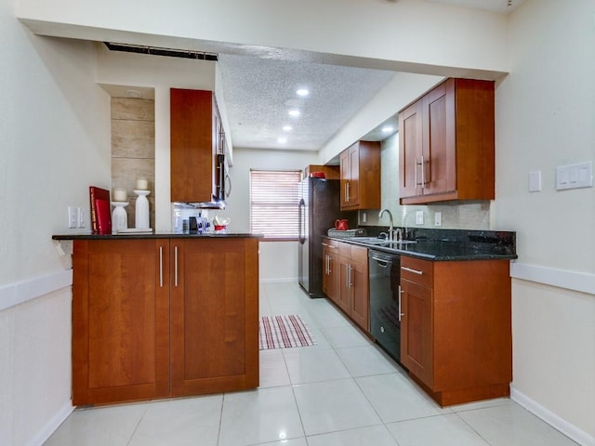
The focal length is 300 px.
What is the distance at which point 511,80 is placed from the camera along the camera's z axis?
1985 millimetres

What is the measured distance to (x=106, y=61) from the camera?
2.23 m

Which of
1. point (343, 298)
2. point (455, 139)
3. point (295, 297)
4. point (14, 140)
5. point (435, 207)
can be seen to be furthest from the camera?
point (295, 297)

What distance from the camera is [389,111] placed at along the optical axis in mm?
2998

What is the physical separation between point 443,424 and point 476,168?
64.9 inches

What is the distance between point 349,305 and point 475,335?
1.58m

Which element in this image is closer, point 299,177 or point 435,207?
point 435,207

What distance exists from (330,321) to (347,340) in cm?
61

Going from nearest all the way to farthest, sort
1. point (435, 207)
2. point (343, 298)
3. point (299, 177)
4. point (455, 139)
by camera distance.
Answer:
point (455, 139) < point (435, 207) < point (343, 298) < point (299, 177)

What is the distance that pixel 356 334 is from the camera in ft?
9.97

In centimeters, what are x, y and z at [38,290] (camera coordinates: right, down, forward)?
(-134, 35, 154)

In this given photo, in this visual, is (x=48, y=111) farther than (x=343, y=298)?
No

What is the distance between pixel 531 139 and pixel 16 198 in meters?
2.85

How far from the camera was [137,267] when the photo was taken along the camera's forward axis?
190 centimetres

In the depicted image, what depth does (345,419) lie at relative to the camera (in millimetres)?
1734

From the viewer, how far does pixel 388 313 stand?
2439mm

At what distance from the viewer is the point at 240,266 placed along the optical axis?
2018mm

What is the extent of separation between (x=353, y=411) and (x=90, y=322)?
1708 millimetres

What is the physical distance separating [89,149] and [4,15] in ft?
2.84

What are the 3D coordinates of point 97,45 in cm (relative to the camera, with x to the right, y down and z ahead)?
(-149, -131, 221)

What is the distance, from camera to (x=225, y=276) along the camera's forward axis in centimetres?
200

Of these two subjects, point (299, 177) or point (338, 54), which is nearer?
point (338, 54)

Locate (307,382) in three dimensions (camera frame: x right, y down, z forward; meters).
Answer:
(0.07, 1.15, 2.15)
